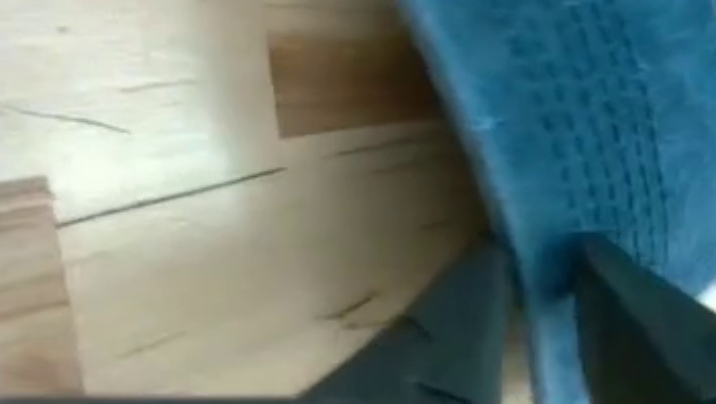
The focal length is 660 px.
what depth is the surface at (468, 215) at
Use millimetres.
Roughly 159 millimetres.
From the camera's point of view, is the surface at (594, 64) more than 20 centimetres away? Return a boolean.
False
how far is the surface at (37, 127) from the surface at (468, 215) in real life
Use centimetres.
Close to 9.0 centimetres.
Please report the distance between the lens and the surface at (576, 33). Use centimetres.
10.5 centimetres from the camera.
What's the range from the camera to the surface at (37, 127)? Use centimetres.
11.5 centimetres.
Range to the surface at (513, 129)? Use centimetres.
Depth: 10.4 centimetres.
